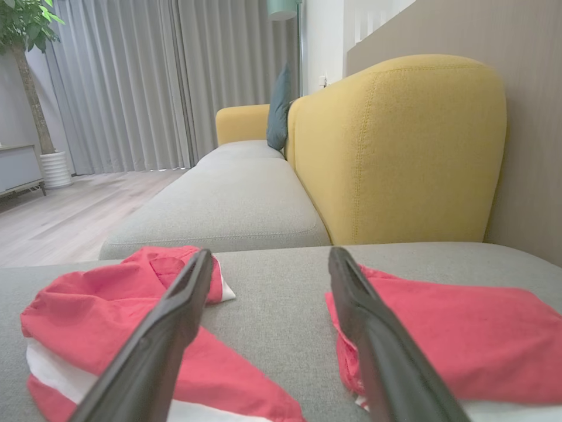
> Depth estimate for pixel (137, 56), please.
a) 3382 mm
b) 7325 mm
c) 15864 mm
d) 1561 mm
a) 3382 mm
> Depth estimate for the yellow backrest at (396, 147), please.
a) 549 mm
b) 1173 mm
a) 549 mm
> Depth estimate for pixel (455, 53), please.
a) 1478 mm
b) 752 mm
b) 752 mm
